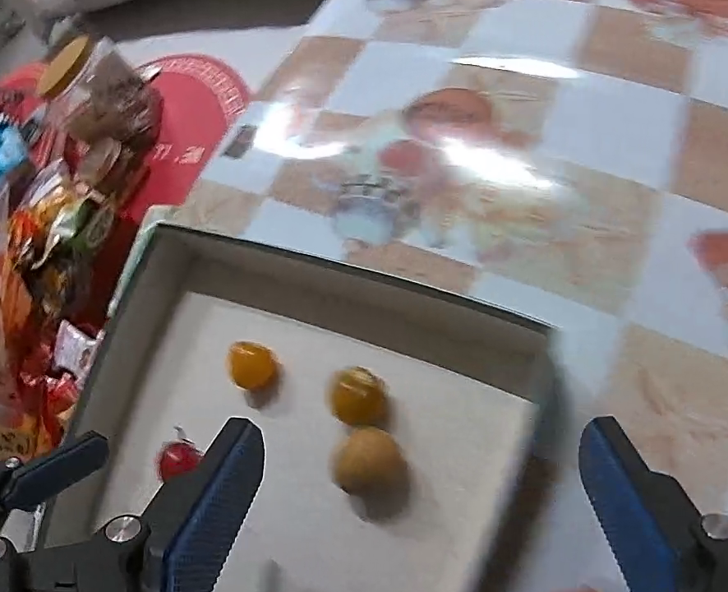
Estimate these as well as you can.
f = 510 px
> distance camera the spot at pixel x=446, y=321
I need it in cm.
roughly 19.6 centimeters
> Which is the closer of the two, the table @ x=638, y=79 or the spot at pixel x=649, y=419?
the spot at pixel x=649, y=419
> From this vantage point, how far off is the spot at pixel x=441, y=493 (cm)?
roughly 18.4 centimeters
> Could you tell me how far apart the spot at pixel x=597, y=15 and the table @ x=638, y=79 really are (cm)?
roughly 5.9 centimeters
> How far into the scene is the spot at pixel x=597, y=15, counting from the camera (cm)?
roughly 24.0 centimeters
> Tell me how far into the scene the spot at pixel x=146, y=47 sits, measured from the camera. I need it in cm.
roughly 158.0 centimeters
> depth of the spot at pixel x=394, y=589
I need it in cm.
roughly 17.5 centimeters
